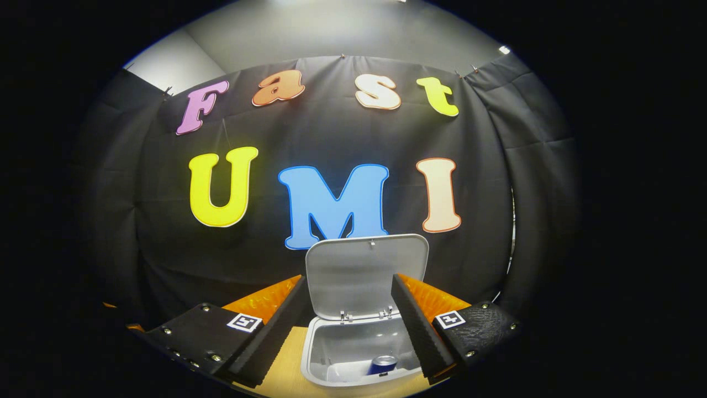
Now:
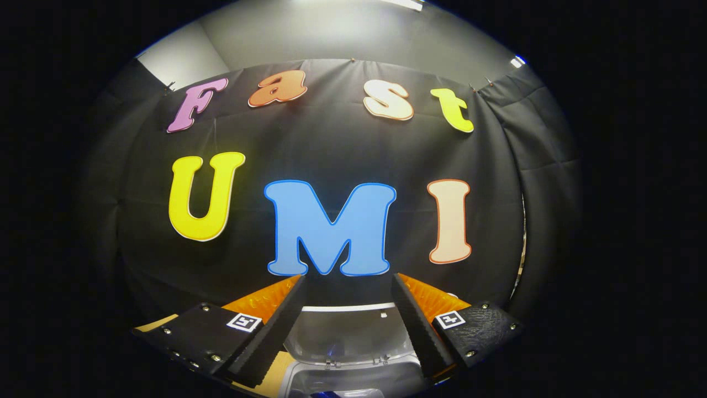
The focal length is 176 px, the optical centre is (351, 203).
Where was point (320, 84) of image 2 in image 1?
[315, 81]
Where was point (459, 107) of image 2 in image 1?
[444, 93]
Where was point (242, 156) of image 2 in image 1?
[255, 149]
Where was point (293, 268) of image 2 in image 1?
[306, 242]
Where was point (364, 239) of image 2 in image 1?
[364, 212]
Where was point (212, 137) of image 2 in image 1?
[223, 135]
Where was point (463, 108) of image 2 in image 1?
[448, 94]
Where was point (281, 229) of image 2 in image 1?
[295, 208]
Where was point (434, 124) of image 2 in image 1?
[421, 111]
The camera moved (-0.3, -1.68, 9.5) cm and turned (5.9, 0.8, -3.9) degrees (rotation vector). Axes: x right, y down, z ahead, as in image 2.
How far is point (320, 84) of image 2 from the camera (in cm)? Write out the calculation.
Match in image 1: (315, 81)
Lens distortion: too large to triangulate
Depth by eye ≈ 49.8 cm
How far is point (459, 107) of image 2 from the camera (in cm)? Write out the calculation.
Match in image 1: (444, 93)
Lens distortion: too large to triangulate
Depth by eye ≈ 56.0 cm
